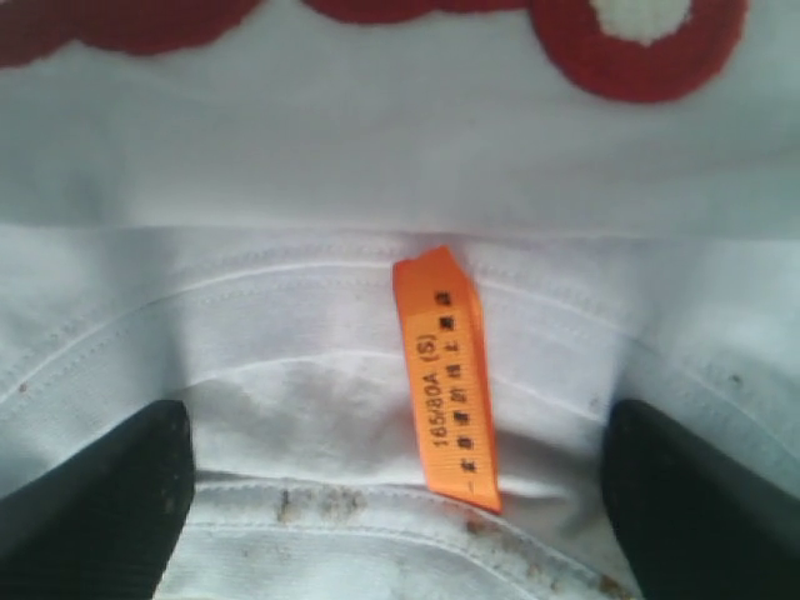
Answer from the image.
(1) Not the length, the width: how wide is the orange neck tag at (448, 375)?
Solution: 1.4 centimeters
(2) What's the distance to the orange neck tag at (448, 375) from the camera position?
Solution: 10.6 centimeters
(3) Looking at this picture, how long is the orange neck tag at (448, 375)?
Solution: 4.9 centimeters
